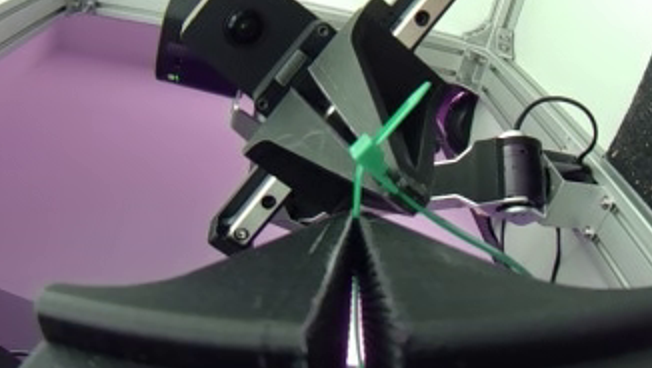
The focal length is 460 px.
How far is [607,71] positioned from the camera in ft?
1.499

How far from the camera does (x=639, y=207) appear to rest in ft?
1.202

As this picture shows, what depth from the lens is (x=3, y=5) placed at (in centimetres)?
44.7

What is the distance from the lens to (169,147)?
215.5 cm

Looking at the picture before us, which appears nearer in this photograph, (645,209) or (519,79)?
(645,209)

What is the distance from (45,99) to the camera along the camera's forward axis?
84.98 inches

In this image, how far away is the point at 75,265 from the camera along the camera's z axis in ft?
4.714

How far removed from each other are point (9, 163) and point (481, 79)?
195.7cm

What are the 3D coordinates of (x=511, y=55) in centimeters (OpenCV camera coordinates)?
(30.9, -20.9, 69.3)

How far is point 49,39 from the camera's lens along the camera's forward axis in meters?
2.661

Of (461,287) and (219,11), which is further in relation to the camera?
(219,11)

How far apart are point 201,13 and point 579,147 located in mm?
441

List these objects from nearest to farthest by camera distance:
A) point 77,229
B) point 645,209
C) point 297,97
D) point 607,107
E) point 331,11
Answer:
point 297,97 → point 645,209 → point 607,107 → point 331,11 → point 77,229

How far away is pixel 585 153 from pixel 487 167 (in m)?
0.124

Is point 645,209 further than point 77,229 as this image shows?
No

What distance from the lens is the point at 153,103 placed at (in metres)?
2.457

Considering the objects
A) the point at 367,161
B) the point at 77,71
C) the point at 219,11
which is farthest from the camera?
the point at 77,71

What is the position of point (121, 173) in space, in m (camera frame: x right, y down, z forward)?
(-0.920, -0.019, 1.905)

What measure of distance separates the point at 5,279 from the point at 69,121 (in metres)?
1.080

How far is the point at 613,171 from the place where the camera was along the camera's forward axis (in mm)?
420

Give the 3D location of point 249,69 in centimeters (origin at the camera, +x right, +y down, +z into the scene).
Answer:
(-3.4, -5.0, 19.5)

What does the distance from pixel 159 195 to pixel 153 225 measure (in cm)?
19.2

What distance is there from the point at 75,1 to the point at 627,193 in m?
0.822
